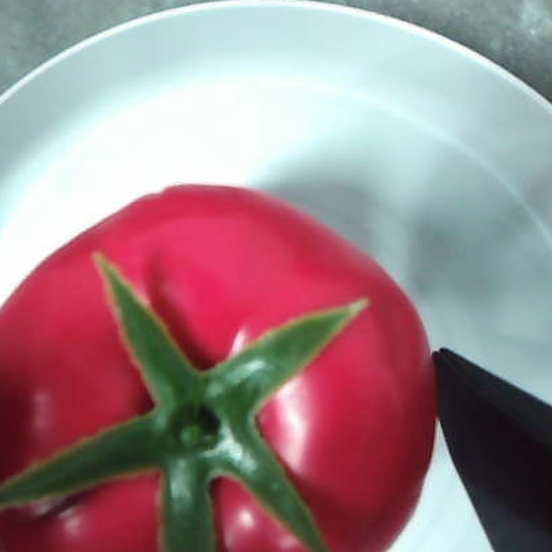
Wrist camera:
[request] Is the plate located at 30,101 at a distance of at most 7 inches from the gripper's fingertips, in a straight line?
A. Yes B. No
[reply] A.
[request] Is the tomato located at 207,346 within 2 inches of the gripper's fingertips, taking the shortest straight path?
A. Yes B. No
[reply] A.
